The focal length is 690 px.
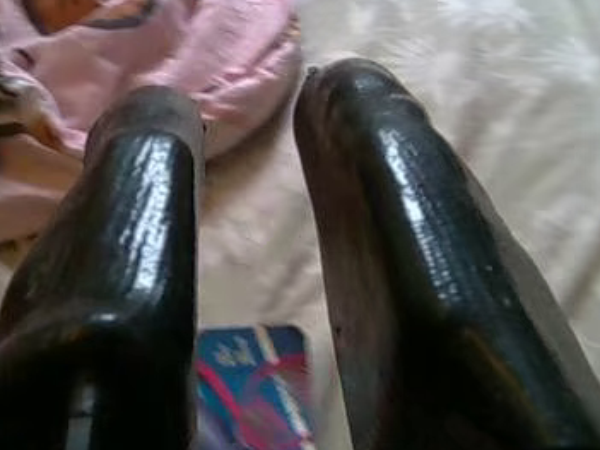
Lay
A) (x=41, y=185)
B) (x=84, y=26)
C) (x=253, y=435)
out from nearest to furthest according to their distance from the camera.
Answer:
(x=253, y=435) < (x=41, y=185) < (x=84, y=26)

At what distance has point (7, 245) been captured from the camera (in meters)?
0.423

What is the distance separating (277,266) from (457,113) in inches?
7.63

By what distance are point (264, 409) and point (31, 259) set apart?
302 mm

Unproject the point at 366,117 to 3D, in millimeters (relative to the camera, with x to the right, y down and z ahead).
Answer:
(7, -12, 79)

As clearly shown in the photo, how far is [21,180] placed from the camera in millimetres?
418

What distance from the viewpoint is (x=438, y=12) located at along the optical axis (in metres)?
0.603

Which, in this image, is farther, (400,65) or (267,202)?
(400,65)

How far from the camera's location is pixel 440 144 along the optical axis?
7.7cm

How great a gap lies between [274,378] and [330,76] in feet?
0.976

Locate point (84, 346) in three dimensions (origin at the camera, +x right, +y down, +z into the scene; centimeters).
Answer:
(-2.2, 1.2, 6.9)

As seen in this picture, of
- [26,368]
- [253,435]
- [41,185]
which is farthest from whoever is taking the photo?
[41,185]

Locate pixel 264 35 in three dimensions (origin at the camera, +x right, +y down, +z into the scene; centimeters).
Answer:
(-2.9, -14.6, 51.6)

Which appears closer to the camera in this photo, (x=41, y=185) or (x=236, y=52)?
(x=41, y=185)

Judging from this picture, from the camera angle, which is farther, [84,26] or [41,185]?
[84,26]

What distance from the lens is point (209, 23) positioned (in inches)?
20.64

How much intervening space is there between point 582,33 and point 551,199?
199mm

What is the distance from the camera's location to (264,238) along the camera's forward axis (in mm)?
442

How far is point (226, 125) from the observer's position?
18.13 inches

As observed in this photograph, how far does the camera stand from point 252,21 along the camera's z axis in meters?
0.528

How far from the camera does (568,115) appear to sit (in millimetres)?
524

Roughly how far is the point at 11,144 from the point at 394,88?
0.389 meters

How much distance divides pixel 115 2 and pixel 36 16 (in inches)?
2.50
